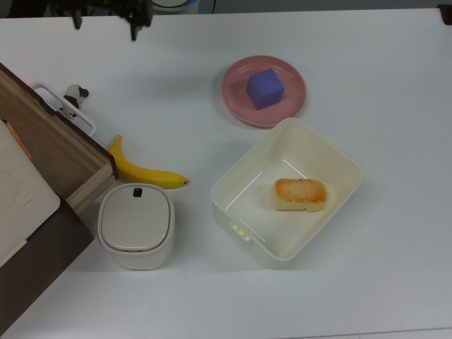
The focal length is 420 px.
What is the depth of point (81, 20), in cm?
68.2
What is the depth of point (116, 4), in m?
0.61
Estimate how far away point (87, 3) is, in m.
0.61
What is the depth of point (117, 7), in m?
0.61
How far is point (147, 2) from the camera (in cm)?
60.6
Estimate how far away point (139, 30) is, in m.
0.67
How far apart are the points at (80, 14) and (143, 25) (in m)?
0.11
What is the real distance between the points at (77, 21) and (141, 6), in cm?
12.5
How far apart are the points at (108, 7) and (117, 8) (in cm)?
1.2
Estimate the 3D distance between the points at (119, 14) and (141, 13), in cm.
3.3
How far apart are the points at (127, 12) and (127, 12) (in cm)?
0.1
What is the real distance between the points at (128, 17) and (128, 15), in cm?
0.5
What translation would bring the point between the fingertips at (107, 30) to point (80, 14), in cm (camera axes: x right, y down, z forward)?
-3.9, -2.0, -1.7
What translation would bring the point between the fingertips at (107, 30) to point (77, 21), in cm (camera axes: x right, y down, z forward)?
-4.2, -0.6, -2.4
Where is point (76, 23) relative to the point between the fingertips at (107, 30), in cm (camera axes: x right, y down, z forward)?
-4.4, -0.4, -2.1
